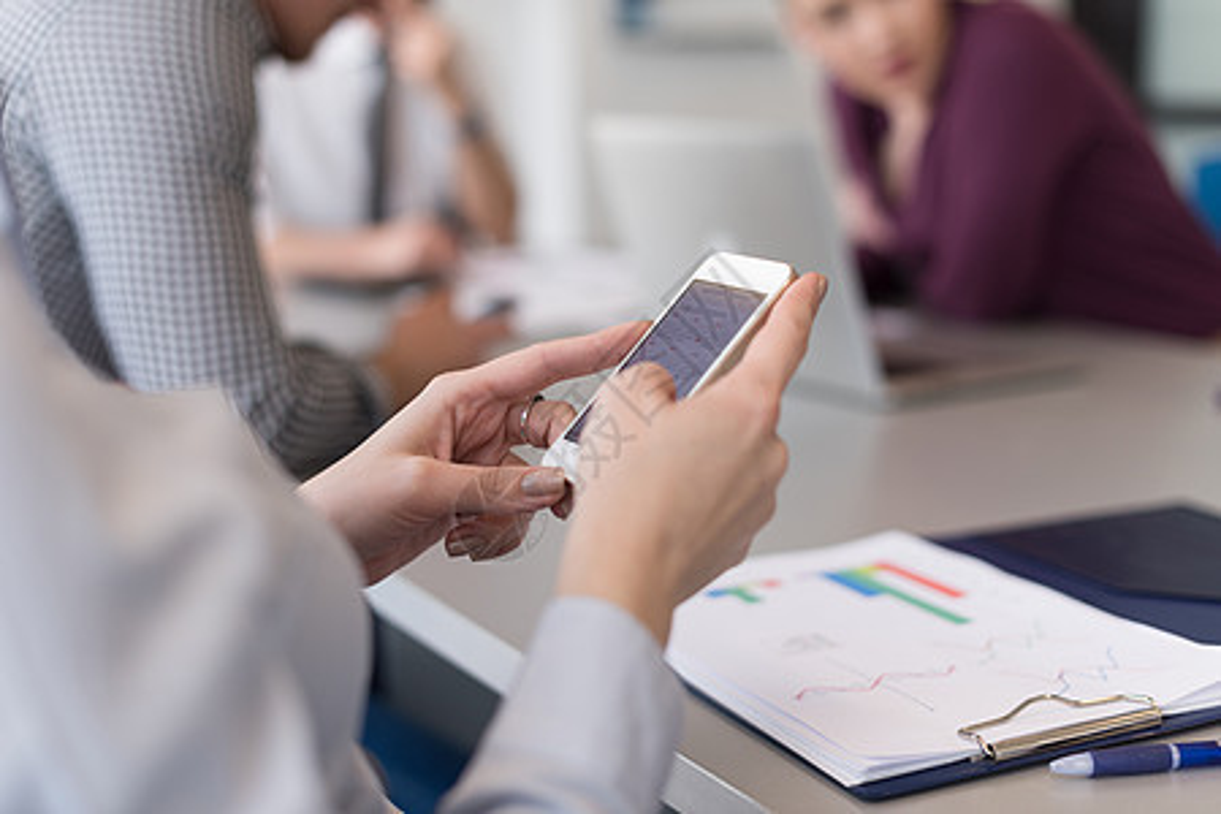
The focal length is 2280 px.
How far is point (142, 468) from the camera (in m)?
0.642
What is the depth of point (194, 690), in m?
0.624
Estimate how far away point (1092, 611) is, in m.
0.954
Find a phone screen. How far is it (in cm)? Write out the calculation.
Pixel: (690, 335)
Edge pixels: (565, 438), (761, 291)
Span in the image = √((761 - 565)² + (438 - 291)²) = 245 px
Real span ≈ 9.0 cm
Depth = focal length · real span / span in the image = 2280 · 9.0 / 245 = 83.8 cm
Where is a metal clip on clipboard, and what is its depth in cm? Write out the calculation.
Pixel: (1064, 731)
Edge pixels: (959, 736), (1159, 709)
Span in the image = √((1159 - 959)² + (736 - 709)²) = 202 px
Real span ≈ 7.4 cm
Depth = focal length · real span / span in the image = 2280 · 7.4 / 202 = 83.5 cm
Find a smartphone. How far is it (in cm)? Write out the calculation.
Pixel: (693, 335)
Edge pixels: (544, 465), (774, 261)
Span in the image = √((774 - 544)² + (465 - 261)²) = 307 px
Real span ≈ 11.3 cm
Depth = focal length · real span / span in the image = 2280 · 11.3 / 307 = 83.9 cm
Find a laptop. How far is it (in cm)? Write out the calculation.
Pixel: (799, 231)
Edge pixels: (598, 123), (1005, 389)
Span in the image = √((1005 - 598)² + (389 - 123)²) = 486 px
Real span ≈ 32.0 cm
Depth = focal length · real span / span in the image = 2280 · 32.0 / 486 = 150.1 cm
